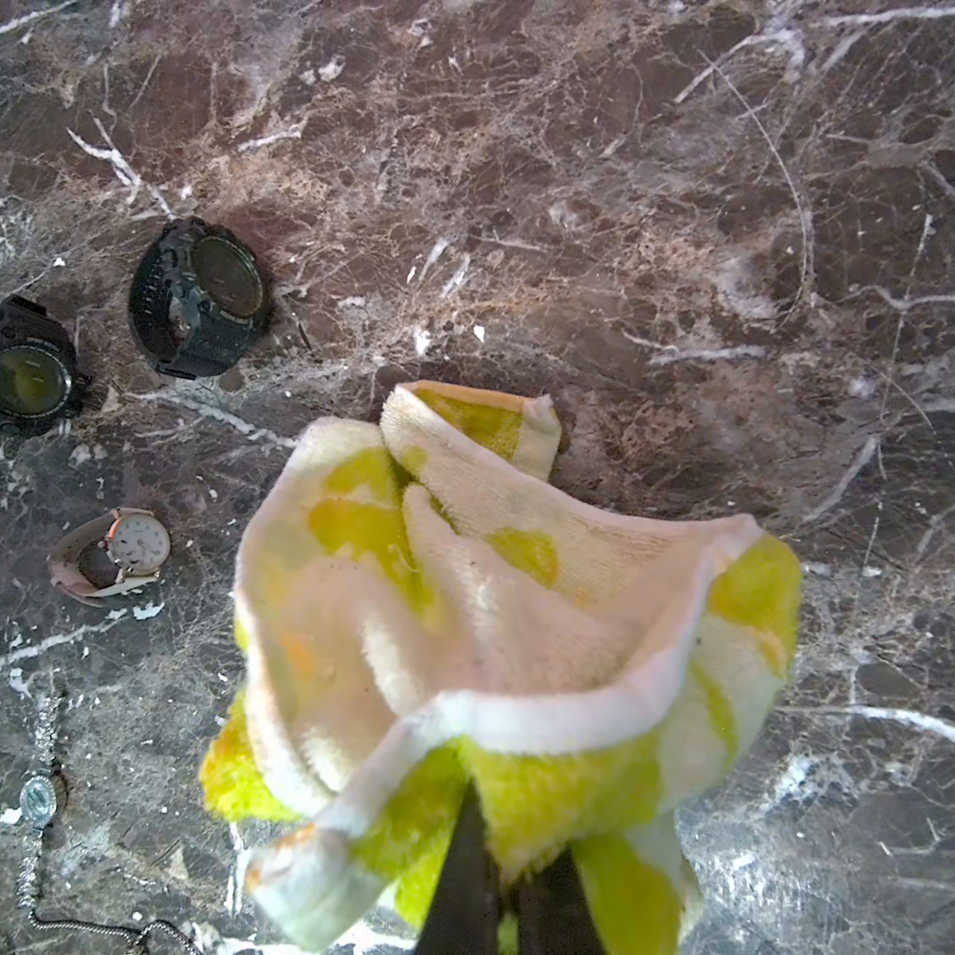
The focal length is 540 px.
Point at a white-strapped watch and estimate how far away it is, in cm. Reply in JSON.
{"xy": [81, 559], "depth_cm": 31.2}
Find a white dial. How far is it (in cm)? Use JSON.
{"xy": [139, 539], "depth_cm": 28.3}
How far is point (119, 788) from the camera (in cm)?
29.1
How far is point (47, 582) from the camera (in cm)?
31.7
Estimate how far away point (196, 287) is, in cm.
25.4
